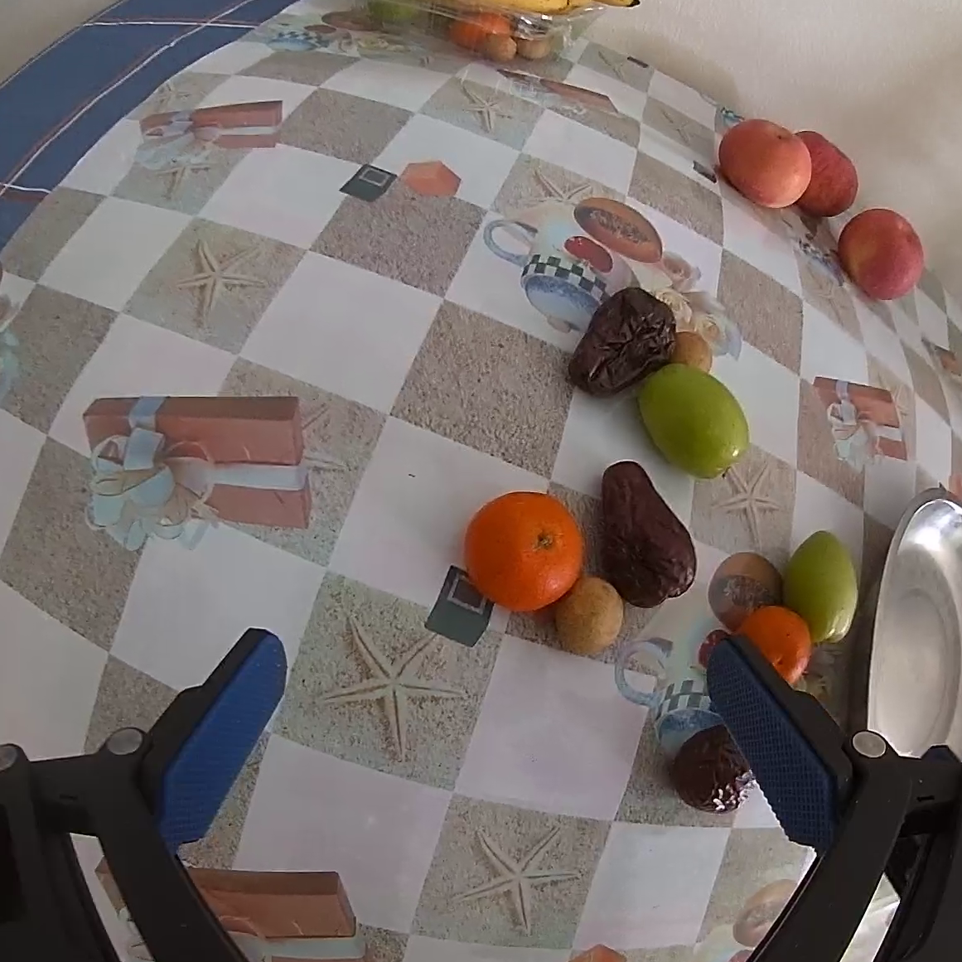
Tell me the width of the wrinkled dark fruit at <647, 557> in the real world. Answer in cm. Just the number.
3.2
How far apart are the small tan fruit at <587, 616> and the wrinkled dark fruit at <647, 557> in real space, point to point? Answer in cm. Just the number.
3.0
